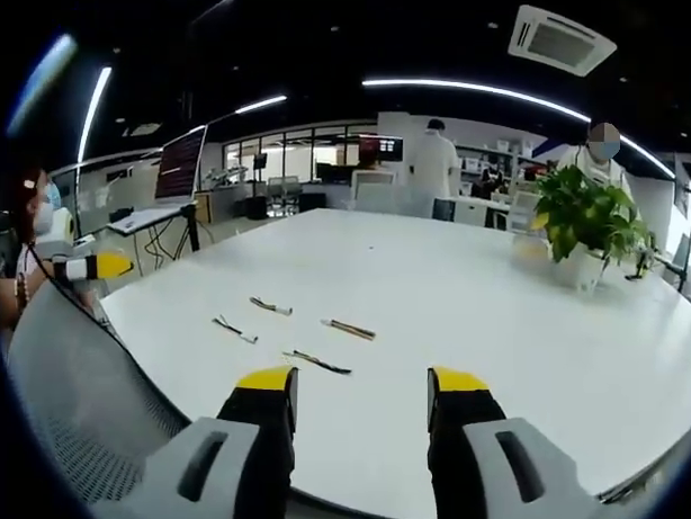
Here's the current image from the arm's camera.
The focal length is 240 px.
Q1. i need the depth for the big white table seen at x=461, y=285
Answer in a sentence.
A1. The camera is 456 millimetres from the big white table seen at x=461, y=285.

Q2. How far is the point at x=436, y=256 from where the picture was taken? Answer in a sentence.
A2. Its depth is about 626 millimetres.

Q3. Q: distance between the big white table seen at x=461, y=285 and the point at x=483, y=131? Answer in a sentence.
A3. I get 5823 millimetres.

